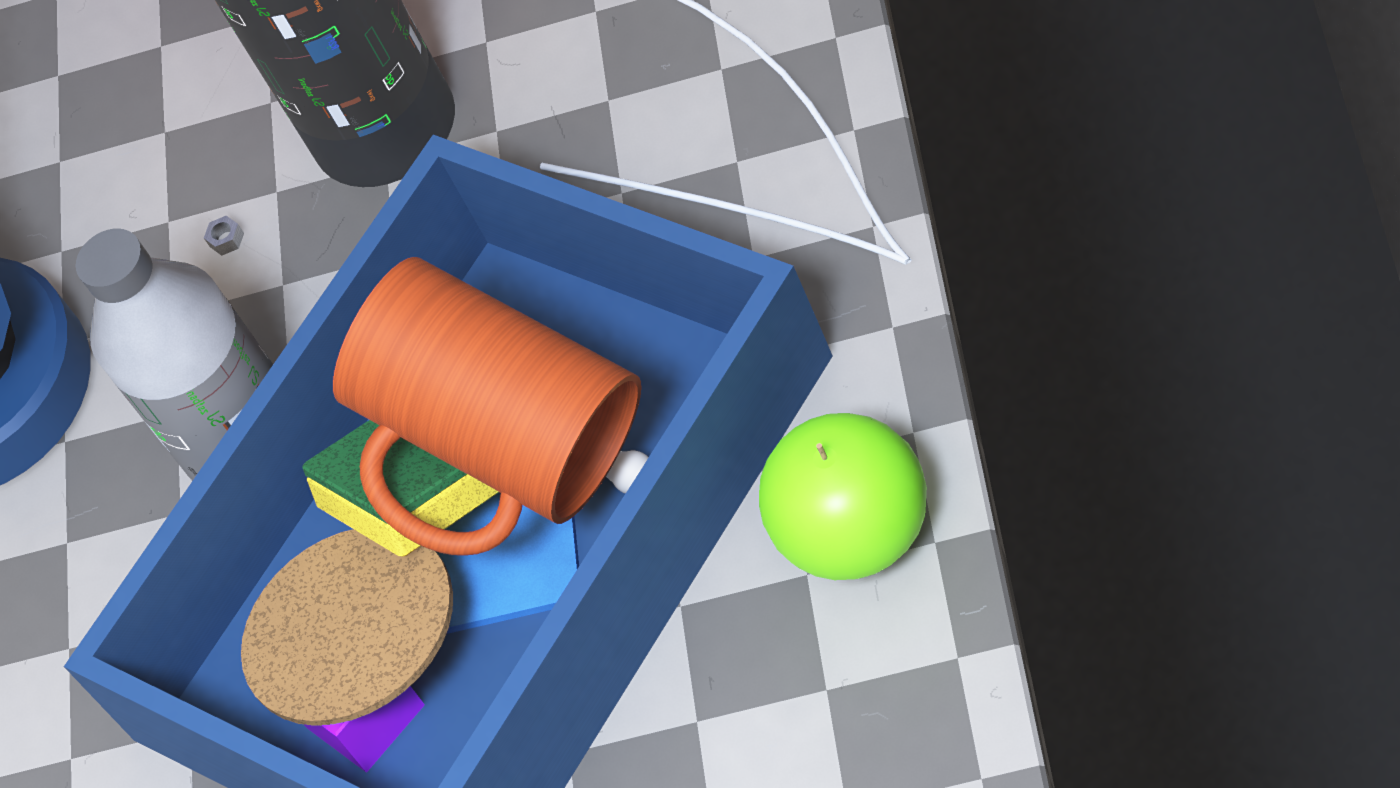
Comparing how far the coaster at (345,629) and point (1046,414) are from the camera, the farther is point (1046,414).
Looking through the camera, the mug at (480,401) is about 1.4 metres away.
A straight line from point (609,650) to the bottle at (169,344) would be 0.2 metres long.
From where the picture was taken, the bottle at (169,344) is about 1.4 metres away.
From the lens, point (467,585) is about 1.4 metres away.
